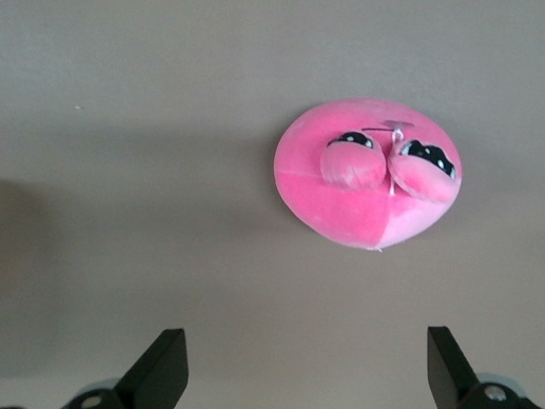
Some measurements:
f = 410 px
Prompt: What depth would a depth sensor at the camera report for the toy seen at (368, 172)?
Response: 28.8 cm

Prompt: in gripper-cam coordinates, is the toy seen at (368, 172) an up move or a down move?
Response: up

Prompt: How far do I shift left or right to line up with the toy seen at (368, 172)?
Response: 3.6 cm to the right

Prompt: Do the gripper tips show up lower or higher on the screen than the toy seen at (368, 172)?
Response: lower

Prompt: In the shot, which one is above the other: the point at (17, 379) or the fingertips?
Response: the fingertips

